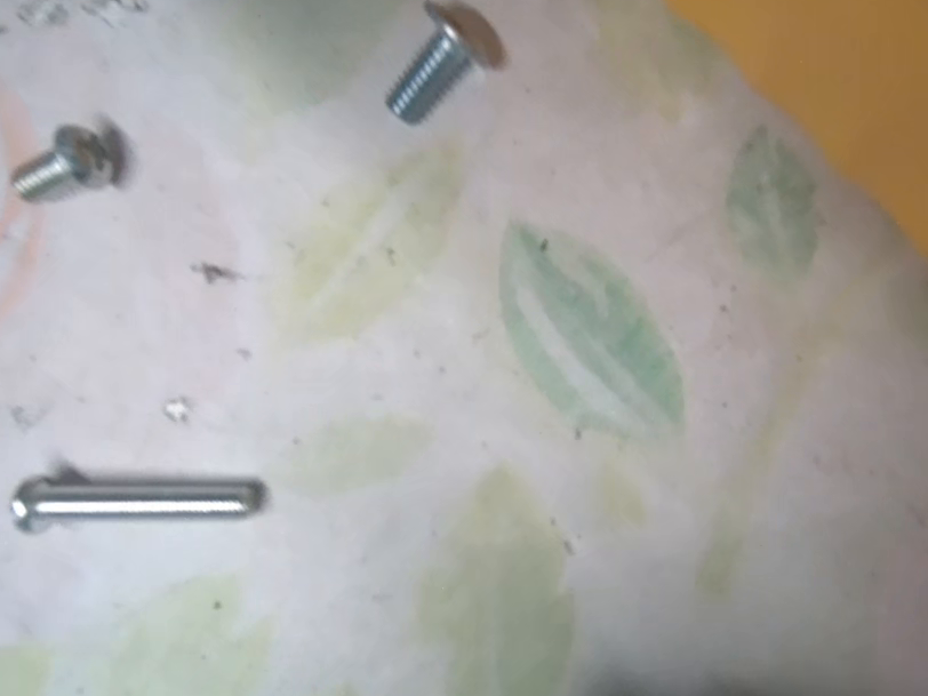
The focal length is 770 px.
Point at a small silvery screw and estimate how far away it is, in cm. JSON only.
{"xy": [469, 42], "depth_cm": 11.7}
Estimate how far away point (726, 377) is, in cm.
11.3
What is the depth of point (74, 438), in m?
0.12
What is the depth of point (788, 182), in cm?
11.5
